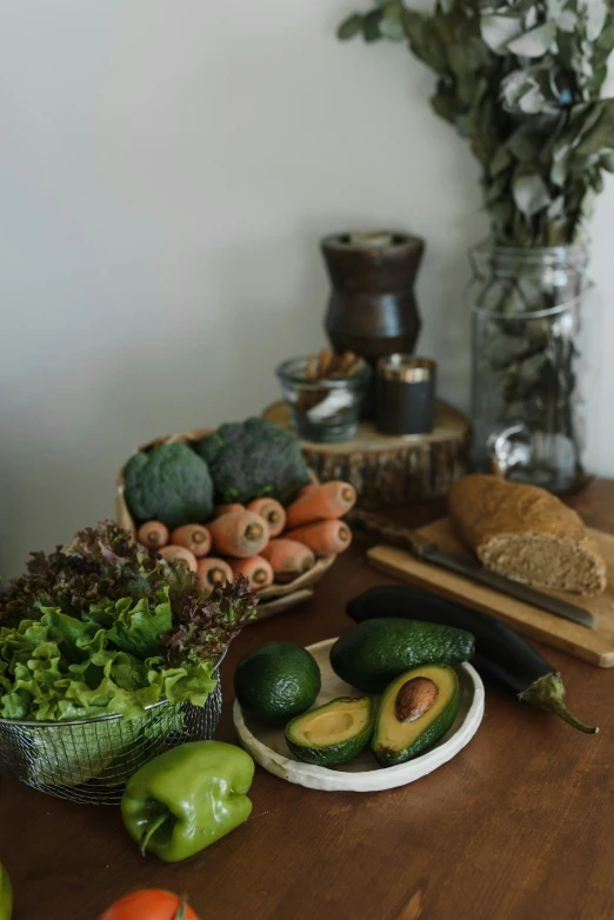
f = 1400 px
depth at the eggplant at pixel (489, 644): 4 feet
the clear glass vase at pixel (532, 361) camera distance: 5 feet
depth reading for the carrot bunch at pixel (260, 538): 4 feet
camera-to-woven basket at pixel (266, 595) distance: 4 feet
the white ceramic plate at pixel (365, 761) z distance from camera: 4 feet
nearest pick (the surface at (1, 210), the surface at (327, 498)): the surface at (327, 498)
